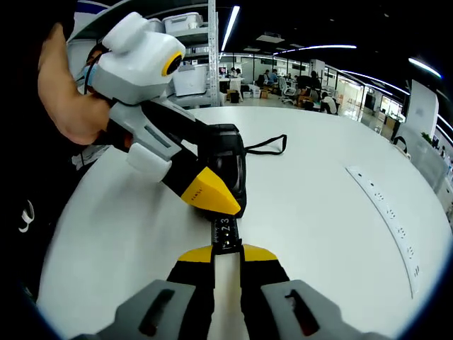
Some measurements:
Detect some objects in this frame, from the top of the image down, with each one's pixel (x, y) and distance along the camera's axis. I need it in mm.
- clear plastic storage bin: [188, 79]; 1016 mm
- white office chair: [288, 93]; 3858 mm
- grey metal shelf: [204, 99]; 1023 mm

